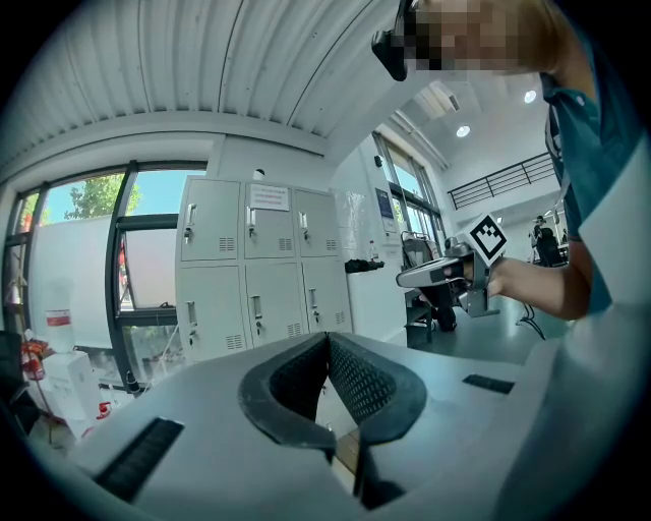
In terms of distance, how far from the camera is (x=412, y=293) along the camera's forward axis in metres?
1.430

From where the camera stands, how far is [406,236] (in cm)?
228.2

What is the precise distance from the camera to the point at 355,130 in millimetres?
1365

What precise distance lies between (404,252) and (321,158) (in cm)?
178.0

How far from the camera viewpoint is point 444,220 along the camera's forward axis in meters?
4.271

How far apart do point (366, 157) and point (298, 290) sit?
246.1cm

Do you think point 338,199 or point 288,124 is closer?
point 338,199

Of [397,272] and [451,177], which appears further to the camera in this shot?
[451,177]

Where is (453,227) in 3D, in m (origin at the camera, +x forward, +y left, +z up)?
(4.251, -4.280, 1.048)

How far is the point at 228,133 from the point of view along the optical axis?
1.148 metres

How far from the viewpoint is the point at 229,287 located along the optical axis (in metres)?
0.638

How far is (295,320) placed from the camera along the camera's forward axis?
0.768 meters

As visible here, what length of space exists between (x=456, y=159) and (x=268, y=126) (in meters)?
6.304

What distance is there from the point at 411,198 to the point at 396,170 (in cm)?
78.9

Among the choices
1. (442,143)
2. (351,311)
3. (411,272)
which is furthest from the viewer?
(442,143)

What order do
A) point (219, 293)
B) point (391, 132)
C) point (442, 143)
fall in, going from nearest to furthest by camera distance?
point (219, 293), point (391, 132), point (442, 143)

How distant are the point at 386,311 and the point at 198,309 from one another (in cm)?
113.5

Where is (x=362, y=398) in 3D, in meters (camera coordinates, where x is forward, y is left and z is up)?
(0.070, -0.021, -0.082)

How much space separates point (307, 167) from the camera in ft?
5.226

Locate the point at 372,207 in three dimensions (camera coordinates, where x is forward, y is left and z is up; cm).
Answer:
(199.6, -64.4, 70.6)

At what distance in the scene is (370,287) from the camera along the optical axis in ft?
3.290

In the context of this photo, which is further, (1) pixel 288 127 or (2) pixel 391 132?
(2) pixel 391 132

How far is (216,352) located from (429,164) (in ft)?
22.752
